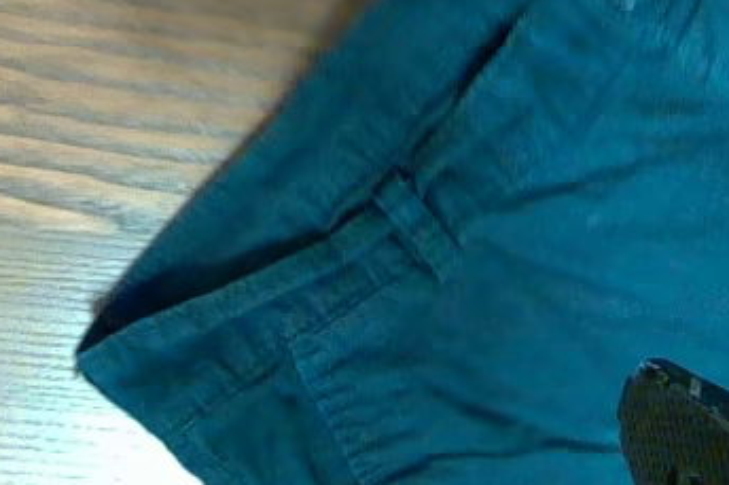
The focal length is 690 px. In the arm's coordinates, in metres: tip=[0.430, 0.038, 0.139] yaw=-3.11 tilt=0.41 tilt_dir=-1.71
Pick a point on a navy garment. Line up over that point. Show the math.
Navy garment: pixel (585, 176)
Spot straight below the gripper: (268, 233)
Gap right in the picture ≈ 0.113 m
Gap up in the picture ≈ 0.020 m
Picture right, in the arm's axes = (cos(yaw), sin(yaw)) = (cos(-3.11), sin(-3.11)) = (-1.000, -0.032)
Picture up, in the arm's axes = (-sin(yaw), cos(yaw)) = (0.032, -1.000)
Move = gap right × picture right + gap up × picture up = 0.113 × (-1.000, -0.032) + 0.020 × (0.032, -1.000) = (-0.112, -0.024) m
Goal = tip + move = (0.430, 0.038) + (-0.112, -0.024) = (0.318, 0.014) m
Distance to move = √((-0.112)² + (-0.024)²) = 0.115 m
Lined up before the move (within 0.02 m)? 0.115 ≥ 0.02, so no
